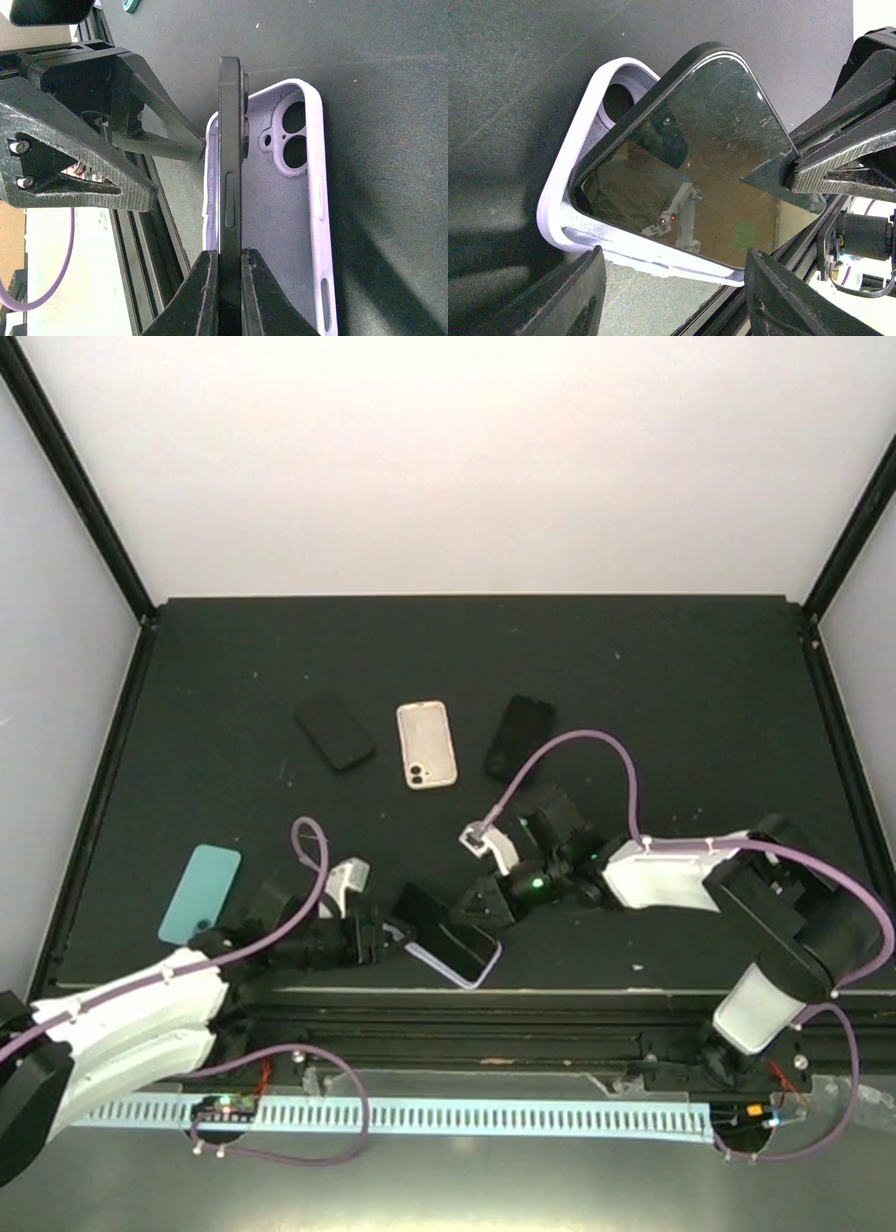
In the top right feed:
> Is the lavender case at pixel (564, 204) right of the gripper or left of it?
left
